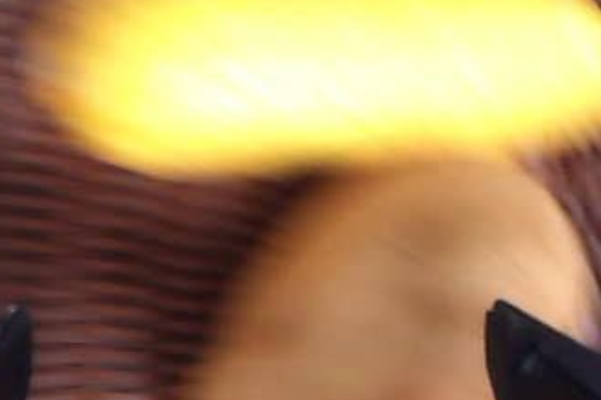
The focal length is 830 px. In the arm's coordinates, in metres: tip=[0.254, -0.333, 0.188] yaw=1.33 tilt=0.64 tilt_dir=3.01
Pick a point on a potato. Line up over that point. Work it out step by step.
Potato: at (386, 356)
Where the gripper would land: (276, 347)
Offset right in the image ≈ 0.022 m
Offset up in the image ≈ -0.002 m
Image right, in the arm's axes = (cos(yaw), sin(yaw)) = (cos(1.33), sin(1.33)) = (0.238, 0.971)
Image up, in the arm's axes = (-sin(yaw), cos(yaw)) = (-0.971, 0.238)
Move = offset right * image right + offset up * image up = 0.022 * (0.238, 0.971) + (-0.002) * (-0.971, 0.238) = (0.007, 0.021) m
New position = tip + move = (0.254, -0.333) + (0.007, 0.021) = (0.261, -0.312) m
Distance to move = sqrt(0.007^2 + 0.021^2) = 0.022 m
Lined up before the move (within 0.02 m)? 0.022 >= 0.02, so no
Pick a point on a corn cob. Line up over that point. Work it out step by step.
Corn cob: at (329, 69)
Where the gripper would land: (276, 347)
Offset right in the image ≈ 0.012 m
Offset up in the image ≈ 0.055 m
Image right, in the arm's axes = (cos(yaw), sin(yaw)) = (cos(1.33), sin(1.33)) = (0.238, 0.971)
Image up, in the arm's axes = (-sin(yaw), cos(yaw)) = (-0.971, 0.238)
Move = offset right * image right + offset up * image up = 0.012 * (0.238, 0.971) + 0.055 * (-0.971, 0.238) = (-0.051, 0.025) m
New position = tip + move = (0.254, -0.333) + (-0.051, 0.025) = (0.203, -0.308) m
Distance to move = sqrt((-0.051)^2 + 0.025^2) = 0.057 m
Lined up before the move (within 0.02 m)? 0.057 >= 0.02, so no
